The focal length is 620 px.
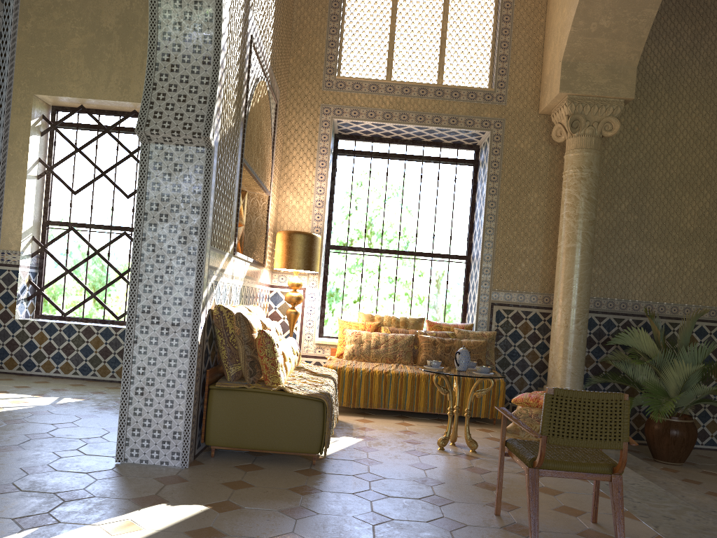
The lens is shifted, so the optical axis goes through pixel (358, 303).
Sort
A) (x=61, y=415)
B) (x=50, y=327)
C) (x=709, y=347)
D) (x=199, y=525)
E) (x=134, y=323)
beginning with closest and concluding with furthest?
(x=199, y=525), (x=134, y=323), (x=61, y=415), (x=709, y=347), (x=50, y=327)

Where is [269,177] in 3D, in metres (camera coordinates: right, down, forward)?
(-1.40, -1.97, 9.70)

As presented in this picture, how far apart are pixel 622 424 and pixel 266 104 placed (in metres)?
6.61

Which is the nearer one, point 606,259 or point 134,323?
point 134,323

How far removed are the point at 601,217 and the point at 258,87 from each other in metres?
6.44

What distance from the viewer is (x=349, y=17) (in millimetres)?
11266

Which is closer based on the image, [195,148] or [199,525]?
[199,525]

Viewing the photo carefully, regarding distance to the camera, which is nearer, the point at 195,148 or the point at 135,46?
the point at 195,148

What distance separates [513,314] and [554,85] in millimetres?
3882

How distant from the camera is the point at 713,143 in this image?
11.0 meters

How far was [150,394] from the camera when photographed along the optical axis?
19.6 ft

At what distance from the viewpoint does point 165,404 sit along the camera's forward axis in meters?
5.97

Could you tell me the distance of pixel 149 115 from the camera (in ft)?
19.3

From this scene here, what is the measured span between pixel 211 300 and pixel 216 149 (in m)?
1.56

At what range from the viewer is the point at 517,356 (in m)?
11.0

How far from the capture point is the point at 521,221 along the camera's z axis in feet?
36.1

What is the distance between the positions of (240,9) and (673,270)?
27.9ft

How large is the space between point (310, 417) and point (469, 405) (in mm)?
2314

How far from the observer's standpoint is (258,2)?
7797 mm

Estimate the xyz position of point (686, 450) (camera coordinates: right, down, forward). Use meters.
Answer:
(5.00, 2.24, 9.46)

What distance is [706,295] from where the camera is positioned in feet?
36.2

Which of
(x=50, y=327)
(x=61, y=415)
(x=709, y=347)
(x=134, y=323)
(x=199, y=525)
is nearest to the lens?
(x=199, y=525)

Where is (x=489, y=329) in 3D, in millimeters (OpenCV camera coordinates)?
(2329, 460, 10997)
